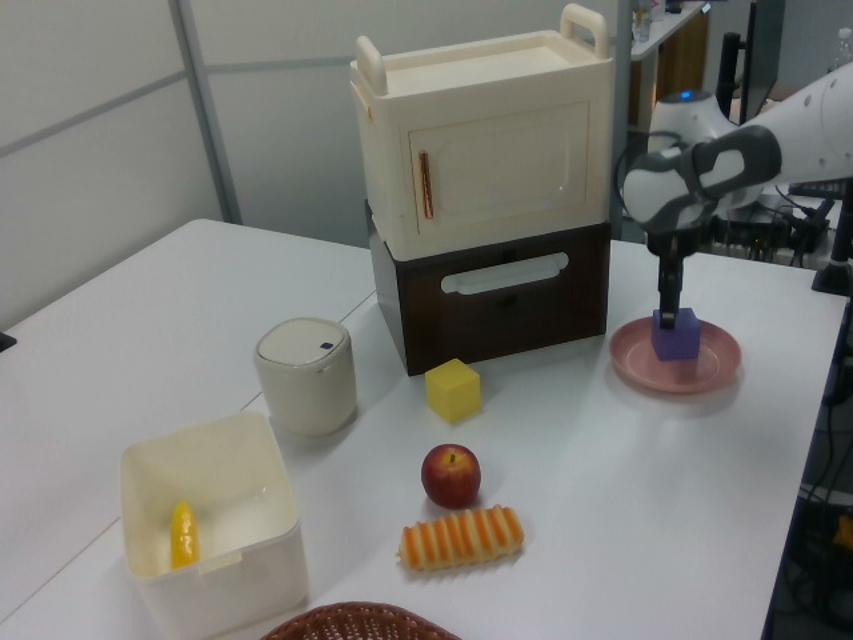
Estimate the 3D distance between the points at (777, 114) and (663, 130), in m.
0.25
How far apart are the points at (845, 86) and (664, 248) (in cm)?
43.7
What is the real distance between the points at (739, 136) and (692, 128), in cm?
20.2
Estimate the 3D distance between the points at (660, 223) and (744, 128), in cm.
18.0
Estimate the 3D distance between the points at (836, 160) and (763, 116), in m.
0.09
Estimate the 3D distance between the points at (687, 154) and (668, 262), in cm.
28.1
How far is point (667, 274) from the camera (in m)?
1.19
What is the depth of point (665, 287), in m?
1.18
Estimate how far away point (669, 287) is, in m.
1.17
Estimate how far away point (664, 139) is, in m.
1.08
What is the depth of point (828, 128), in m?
0.78
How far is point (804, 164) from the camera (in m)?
0.82
